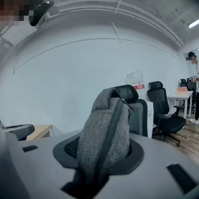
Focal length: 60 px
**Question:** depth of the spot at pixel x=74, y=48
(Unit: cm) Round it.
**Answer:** 82cm

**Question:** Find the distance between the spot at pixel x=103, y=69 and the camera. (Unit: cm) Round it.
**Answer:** 89cm

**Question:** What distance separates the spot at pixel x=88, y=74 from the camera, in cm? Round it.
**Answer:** 87cm

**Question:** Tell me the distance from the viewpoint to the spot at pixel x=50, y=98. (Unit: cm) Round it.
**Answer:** 83cm

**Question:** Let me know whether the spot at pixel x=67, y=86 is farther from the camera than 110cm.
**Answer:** No

